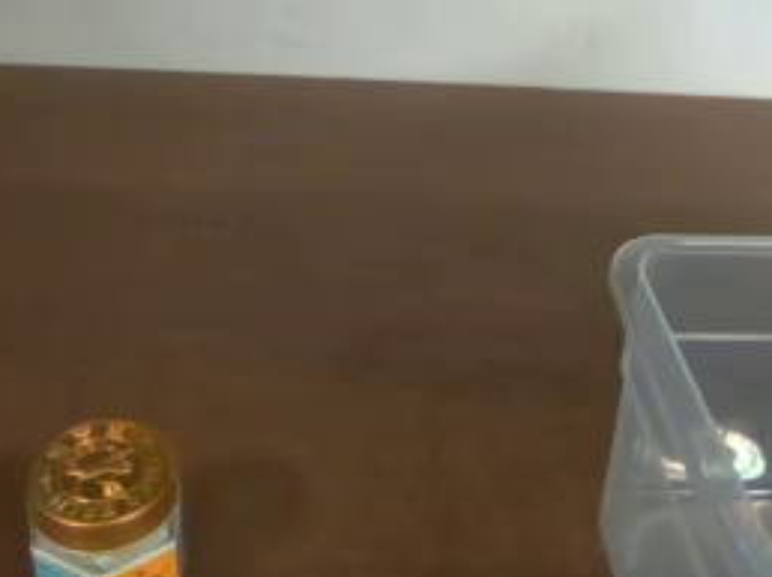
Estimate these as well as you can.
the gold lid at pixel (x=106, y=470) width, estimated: 39mm.
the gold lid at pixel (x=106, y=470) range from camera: 262mm.
